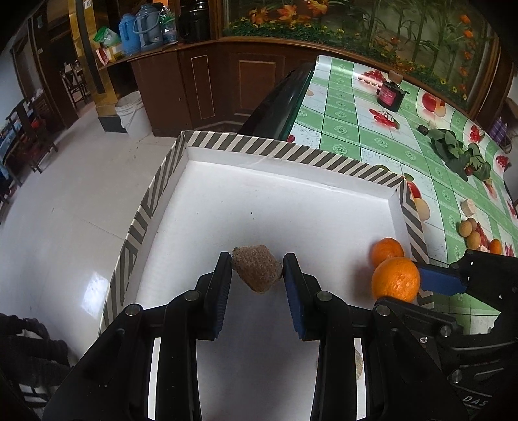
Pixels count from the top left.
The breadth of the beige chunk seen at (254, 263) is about 1.1 inches.
